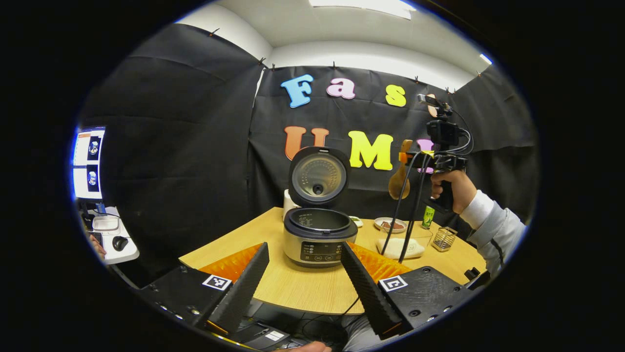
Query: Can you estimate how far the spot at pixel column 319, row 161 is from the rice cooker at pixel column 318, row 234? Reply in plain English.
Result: Approximately 0.289 m.
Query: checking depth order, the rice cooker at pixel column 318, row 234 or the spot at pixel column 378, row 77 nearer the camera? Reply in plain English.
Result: The rice cooker at pixel column 318, row 234 is nearer the lens.
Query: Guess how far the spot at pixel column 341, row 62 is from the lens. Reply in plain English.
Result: About 0.978 m from the camera.
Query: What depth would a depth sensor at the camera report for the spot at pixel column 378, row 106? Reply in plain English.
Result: Depth: 0.970 m.
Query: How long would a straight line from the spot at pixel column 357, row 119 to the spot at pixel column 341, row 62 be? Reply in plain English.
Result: Looks like 0.666 m.
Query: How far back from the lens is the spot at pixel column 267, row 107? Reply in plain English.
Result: Looks like 1.029 m.
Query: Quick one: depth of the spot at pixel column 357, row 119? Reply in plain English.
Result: 0.994 m from the camera.
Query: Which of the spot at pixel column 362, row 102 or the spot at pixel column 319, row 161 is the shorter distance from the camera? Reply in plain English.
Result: The spot at pixel column 319, row 161 is closer.
